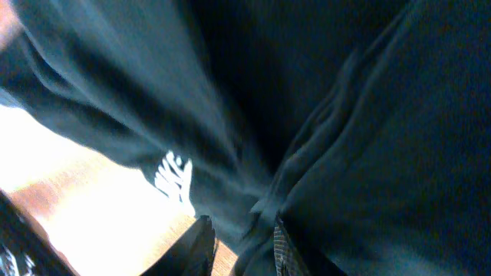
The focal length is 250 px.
What would it take, sideways and vertically, for the arm to point at the dark garment at <333, 87>?
Shift 2.8 cm right and 5.3 cm up.
Checking: how far is the dark garment at <333, 87> from my camera right now?
I'd say 7.8 cm.
